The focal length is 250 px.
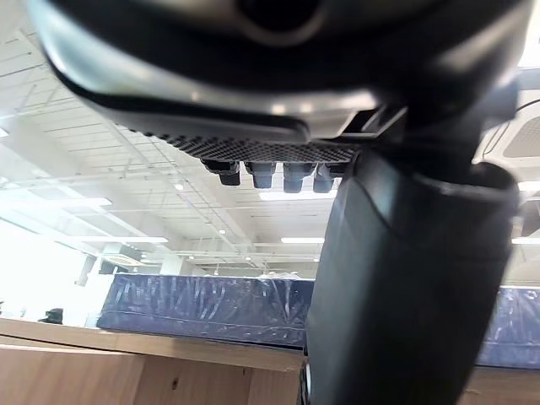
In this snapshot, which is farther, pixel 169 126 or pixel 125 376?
pixel 125 376

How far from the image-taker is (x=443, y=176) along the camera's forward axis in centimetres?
4.5

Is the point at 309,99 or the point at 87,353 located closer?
the point at 309,99

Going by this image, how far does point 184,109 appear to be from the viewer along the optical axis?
0.167ft

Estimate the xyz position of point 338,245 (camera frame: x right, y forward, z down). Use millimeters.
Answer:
(14, 62, 7)

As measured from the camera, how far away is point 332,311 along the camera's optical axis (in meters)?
0.06

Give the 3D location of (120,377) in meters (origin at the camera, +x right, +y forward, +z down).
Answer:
(-0.142, 0.221, 0.143)

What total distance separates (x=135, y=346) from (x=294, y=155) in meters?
0.25

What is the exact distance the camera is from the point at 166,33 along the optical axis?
0.136 feet

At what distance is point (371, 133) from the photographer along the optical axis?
5.5 cm

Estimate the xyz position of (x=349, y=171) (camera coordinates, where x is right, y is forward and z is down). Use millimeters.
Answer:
(18, 65, -11)

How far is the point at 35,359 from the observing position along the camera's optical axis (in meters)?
0.16

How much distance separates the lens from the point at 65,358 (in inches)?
7.20

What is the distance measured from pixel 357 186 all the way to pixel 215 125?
0.04 meters

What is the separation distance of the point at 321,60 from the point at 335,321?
0.06 meters

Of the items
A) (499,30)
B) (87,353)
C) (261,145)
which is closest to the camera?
(499,30)

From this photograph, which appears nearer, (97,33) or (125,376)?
(97,33)

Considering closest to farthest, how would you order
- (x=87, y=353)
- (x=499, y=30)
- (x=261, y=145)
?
(x=499, y=30), (x=261, y=145), (x=87, y=353)

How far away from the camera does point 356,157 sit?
0.06m

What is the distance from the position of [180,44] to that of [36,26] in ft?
0.08

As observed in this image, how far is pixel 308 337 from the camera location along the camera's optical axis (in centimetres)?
7.5

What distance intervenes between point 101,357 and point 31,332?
12.4cm

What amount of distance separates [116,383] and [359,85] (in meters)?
0.29
